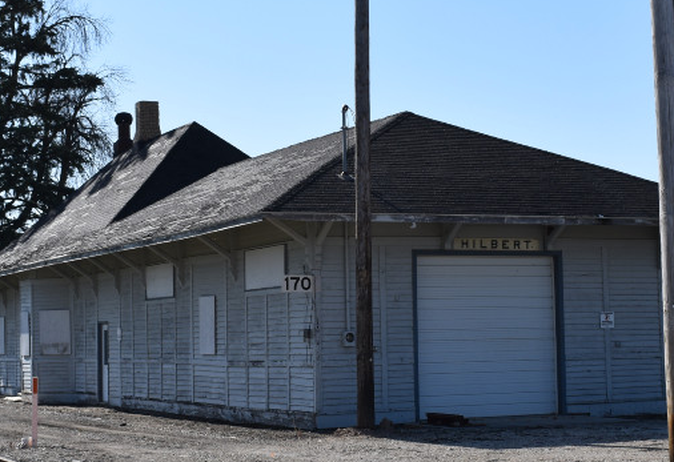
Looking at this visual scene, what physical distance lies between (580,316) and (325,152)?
6274mm

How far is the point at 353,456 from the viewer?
16.7 m

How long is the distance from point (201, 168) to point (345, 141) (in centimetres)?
1636

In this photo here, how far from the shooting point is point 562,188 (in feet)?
79.6

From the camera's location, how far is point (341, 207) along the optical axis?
69.5 ft

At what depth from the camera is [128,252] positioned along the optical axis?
29.8 meters

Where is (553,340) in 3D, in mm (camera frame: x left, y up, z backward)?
(-4229, -2133, -23661)

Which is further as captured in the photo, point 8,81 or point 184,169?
point 8,81

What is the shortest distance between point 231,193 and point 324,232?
5087 mm

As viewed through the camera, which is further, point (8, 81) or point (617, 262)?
point (8, 81)

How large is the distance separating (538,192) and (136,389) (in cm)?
1186

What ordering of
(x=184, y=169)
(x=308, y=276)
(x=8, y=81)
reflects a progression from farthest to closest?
(x=8, y=81) → (x=184, y=169) → (x=308, y=276)

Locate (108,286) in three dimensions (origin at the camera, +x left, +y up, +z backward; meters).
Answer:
(6.06, -1.49, -32.51)

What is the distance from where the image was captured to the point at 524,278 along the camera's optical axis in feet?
77.2

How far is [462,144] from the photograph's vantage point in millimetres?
26075

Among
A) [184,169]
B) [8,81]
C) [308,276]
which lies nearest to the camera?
[308,276]

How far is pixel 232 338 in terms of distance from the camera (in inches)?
969

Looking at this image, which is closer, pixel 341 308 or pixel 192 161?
pixel 341 308

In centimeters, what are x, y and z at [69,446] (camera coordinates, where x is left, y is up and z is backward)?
(423, -342, -1933)

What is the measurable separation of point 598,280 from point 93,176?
88.3 ft

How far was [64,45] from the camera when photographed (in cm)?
5086

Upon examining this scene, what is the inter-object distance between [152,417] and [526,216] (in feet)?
34.0

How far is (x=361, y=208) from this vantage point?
2024cm
